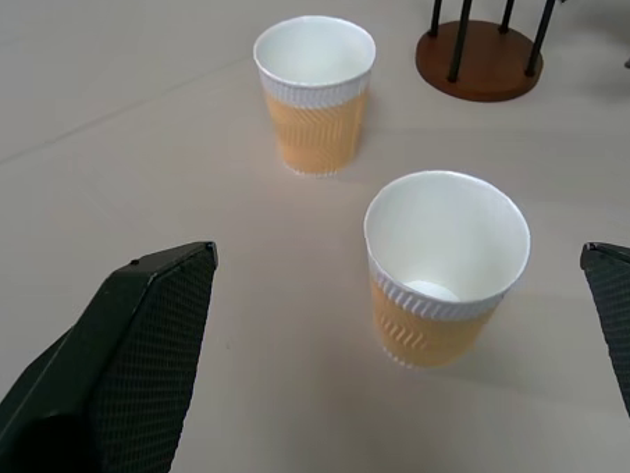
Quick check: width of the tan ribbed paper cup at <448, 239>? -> Around 6.6 cm
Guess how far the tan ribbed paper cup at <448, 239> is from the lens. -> Around 27.7 cm
